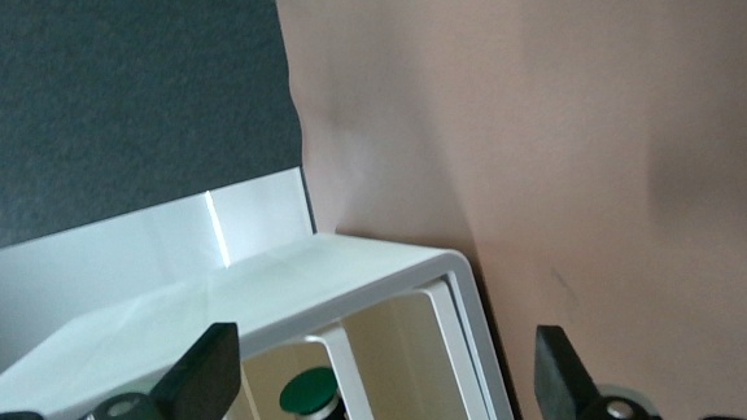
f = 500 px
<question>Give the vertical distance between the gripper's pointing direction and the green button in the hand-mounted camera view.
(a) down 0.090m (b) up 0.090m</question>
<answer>a</answer>
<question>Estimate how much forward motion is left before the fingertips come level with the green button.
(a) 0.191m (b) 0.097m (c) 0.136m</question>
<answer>c</answer>
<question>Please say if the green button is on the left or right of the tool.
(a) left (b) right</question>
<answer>a</answer>
